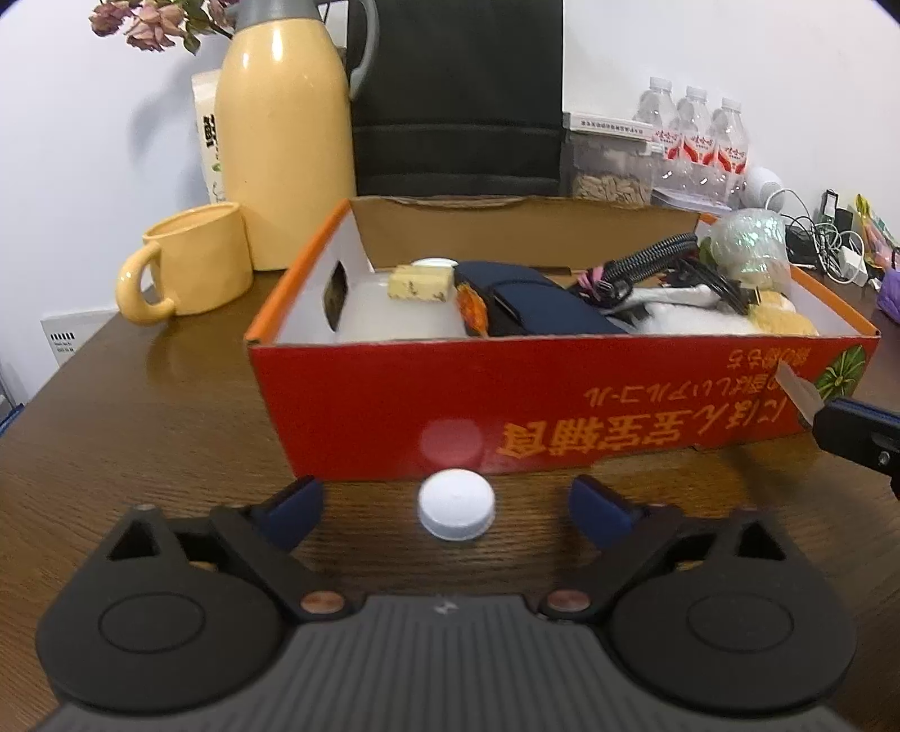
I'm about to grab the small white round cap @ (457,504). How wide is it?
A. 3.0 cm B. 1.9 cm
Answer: A
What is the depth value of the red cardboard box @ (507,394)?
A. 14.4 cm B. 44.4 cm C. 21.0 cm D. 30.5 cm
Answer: A
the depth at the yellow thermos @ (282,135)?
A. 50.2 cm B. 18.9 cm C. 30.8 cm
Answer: C
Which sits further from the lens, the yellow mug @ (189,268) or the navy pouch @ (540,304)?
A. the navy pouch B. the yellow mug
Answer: B
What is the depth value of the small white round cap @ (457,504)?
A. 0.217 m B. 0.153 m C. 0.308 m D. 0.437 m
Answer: B
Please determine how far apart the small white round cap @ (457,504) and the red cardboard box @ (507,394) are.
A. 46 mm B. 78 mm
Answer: A
